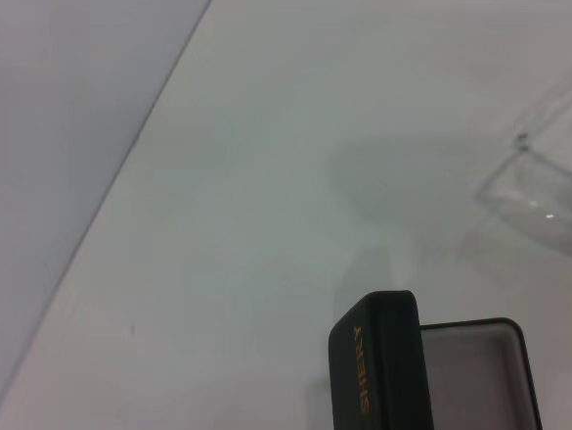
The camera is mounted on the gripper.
For the surface at [120, 90] versus the surface at [80, 415], closer to the camera is the surface at [80, 415].
The camera sees the surface at [275, 348] at a depth of 34.0 cm.
The straight-line distance between the surface at [374, 200] and the surface at [275, 348] is 10.8 cm.
The Euclidean distance from the surface at [104, 171] to the surface at [549, 88] measures 29.6 cm.
The surface at [119, 206] has a depth from the camera of 42.5 cm.
The camera is separated from the surface at [104, 171] by 42.0 cm.
